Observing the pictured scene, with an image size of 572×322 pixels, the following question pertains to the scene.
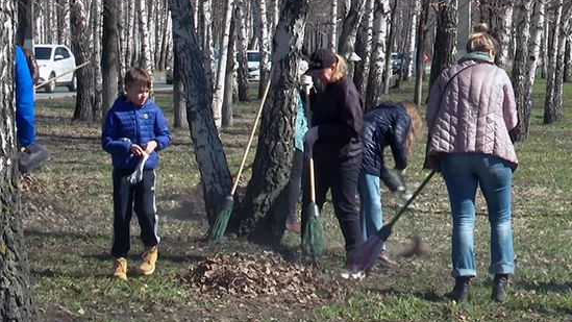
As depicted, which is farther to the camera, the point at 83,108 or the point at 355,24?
the point at 83,108

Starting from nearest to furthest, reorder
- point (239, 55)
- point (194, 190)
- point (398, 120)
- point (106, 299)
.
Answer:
1. point (106, 299)
2. point (398, 120)
3. point (194, 190)
4. point (239, 55)

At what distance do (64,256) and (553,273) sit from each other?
3731 millimetres

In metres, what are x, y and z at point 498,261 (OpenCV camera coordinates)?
(1.38, 0.65, 7.27)

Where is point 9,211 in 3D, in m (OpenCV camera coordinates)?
(-1.30, 0.24, 5.22)

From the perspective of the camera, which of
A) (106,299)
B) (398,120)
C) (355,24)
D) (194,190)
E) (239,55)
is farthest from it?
(239,55)

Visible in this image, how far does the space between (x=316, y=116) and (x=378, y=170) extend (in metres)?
0.87

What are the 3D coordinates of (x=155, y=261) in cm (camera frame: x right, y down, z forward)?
(-96, 74, 819)

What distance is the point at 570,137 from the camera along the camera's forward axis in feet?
77.6

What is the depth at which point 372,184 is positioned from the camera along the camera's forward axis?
8761 mm

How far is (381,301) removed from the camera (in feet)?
23.6

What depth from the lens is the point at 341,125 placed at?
8.20 metres

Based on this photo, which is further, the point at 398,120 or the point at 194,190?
the point at 194,190

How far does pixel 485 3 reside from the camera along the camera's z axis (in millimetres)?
23709

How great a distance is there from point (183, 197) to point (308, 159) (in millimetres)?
3274

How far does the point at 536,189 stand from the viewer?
14323 millimetres

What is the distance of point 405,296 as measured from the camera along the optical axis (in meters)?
7.39

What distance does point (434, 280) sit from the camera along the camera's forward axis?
805cm

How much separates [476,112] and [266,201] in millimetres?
2474

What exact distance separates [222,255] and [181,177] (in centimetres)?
641

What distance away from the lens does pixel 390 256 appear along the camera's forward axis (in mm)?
8977

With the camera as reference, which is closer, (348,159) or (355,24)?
(348,159)

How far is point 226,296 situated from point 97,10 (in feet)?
55.1
